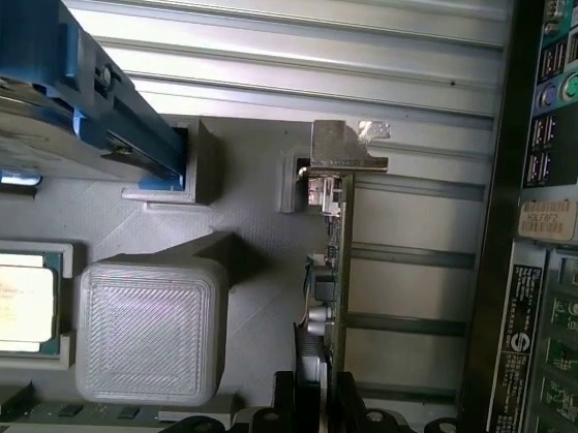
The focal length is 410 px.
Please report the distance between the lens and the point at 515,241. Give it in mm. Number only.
214
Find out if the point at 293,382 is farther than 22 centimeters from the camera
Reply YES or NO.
NO
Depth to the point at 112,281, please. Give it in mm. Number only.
79
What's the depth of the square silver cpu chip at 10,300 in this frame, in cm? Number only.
19.8
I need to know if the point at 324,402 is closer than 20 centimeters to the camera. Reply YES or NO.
YES
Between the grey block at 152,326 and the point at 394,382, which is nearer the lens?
grey block at 152,326
